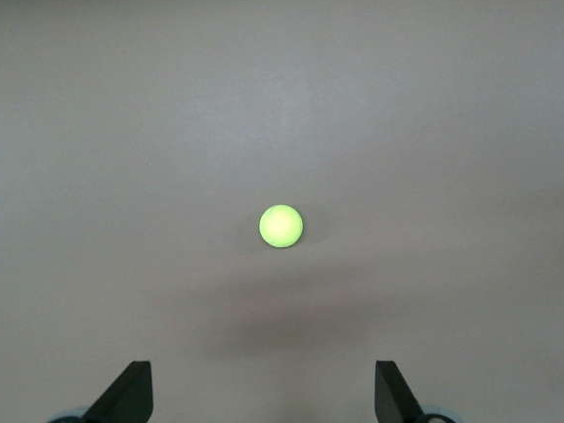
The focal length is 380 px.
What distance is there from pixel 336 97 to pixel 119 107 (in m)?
0.316

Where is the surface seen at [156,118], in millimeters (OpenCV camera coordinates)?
(-182, -135, 558)

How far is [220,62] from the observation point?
551 millimetres

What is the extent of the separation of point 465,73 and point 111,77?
20.12 inches

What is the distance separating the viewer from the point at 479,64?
1.779ft

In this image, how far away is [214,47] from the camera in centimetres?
55.2

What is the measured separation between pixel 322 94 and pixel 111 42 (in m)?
0.313

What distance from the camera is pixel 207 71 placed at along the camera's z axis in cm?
55.2

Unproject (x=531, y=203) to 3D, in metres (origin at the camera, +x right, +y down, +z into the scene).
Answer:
(0.375, -0.012, 0.559)

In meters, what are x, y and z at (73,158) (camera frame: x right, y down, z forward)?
(-0.309, -0.078, 0.566)

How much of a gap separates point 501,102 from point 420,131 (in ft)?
0.410

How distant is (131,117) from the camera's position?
0.559 meters

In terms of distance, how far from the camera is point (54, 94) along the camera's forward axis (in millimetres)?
560

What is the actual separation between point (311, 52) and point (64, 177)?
408 millimetres

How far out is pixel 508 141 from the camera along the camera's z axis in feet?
1.803

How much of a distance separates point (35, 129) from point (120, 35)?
0.186 m

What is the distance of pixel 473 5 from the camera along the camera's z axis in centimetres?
54.3

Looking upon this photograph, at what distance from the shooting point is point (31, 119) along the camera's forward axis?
1.847 feet
